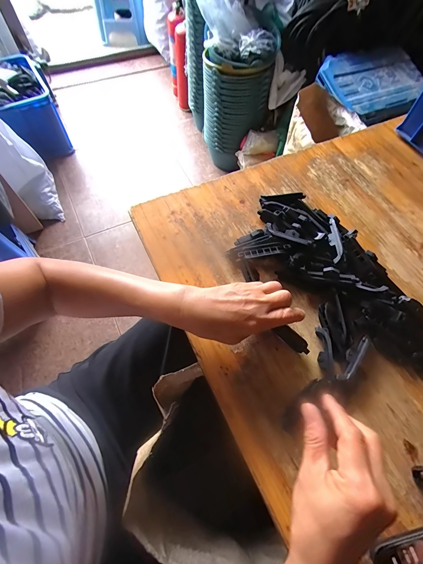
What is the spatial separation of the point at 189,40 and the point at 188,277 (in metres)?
1.417

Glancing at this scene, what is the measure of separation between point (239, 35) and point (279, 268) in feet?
3.829

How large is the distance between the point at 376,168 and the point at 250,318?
41.9 cm

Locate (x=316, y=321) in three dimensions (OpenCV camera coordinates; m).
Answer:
(0.140, 0.052, 0.363)

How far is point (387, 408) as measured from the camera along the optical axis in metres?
0.316

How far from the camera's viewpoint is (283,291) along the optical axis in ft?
1.012

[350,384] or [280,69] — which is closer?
[350,384]

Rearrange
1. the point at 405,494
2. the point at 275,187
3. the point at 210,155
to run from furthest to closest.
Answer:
1. the point at 210,155
2. the point at 275,187
3. the point at 405,494

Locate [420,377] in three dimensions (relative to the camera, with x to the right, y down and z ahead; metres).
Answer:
(0.256, 0.117, 0.334)

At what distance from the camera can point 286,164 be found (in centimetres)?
48.8

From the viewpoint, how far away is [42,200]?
4.437ft

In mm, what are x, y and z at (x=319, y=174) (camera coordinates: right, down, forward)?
(192, -191, 483)

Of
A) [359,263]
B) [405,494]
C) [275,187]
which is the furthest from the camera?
[275,187]

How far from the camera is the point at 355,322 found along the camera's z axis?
13.91 inches

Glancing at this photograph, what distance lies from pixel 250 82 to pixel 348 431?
1.311 m

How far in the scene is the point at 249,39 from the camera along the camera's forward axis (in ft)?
3.458

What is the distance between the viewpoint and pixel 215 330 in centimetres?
29.2

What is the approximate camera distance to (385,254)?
41.1 cm

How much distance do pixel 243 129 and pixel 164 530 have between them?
1.444 meters

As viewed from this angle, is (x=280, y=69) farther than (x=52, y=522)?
Yes

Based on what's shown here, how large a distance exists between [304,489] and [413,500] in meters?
0.162

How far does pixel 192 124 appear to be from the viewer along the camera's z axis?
5.566ft

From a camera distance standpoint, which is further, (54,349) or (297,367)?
(54,349)
